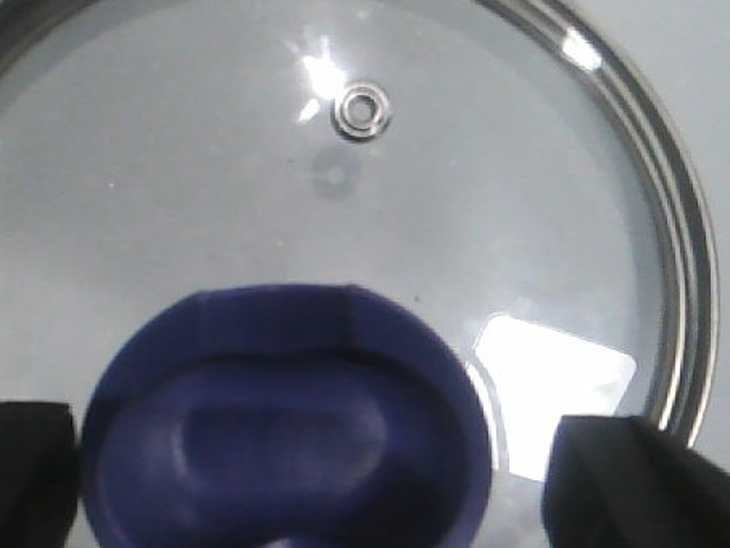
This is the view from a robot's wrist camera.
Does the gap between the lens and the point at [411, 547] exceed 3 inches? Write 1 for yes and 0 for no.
1

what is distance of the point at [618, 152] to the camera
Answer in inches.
6.4 inches, roughly.

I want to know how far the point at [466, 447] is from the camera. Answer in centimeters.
11.9 centimeters or so.

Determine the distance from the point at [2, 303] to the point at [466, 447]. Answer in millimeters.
Just about 105 millimeters.

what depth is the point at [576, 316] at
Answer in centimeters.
17.4 centimeters or so.

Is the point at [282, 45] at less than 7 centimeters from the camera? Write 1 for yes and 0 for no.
0

